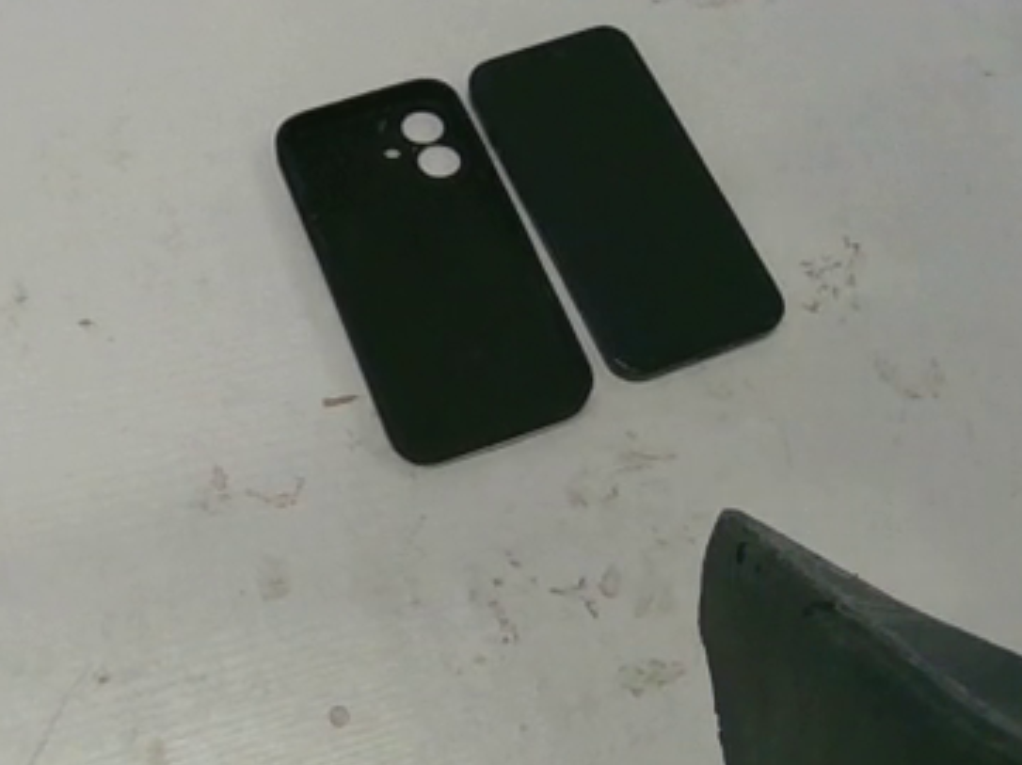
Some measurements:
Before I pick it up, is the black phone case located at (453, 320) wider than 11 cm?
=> no
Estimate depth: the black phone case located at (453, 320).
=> 17.5 in from the camera.
